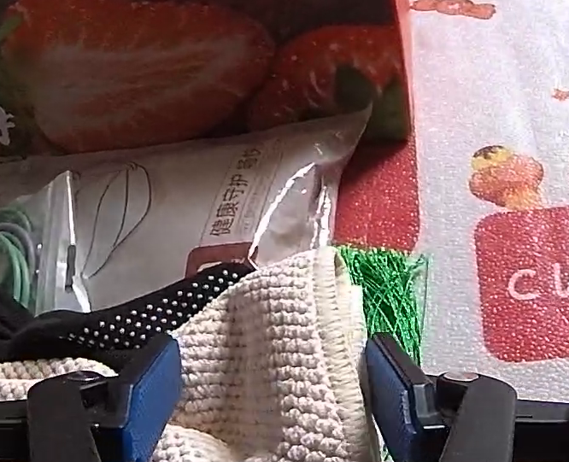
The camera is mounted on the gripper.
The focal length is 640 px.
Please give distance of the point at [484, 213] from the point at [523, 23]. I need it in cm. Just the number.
17.6
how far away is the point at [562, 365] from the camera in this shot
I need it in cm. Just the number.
21.9
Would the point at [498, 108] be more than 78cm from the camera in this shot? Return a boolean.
false
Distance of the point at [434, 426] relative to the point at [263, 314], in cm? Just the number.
5.8
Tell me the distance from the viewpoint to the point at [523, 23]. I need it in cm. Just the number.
38.2
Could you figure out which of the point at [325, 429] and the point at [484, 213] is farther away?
point at [484, 213]
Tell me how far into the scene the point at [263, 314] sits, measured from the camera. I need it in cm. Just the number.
14.4
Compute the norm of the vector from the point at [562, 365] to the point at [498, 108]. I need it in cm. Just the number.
16.1
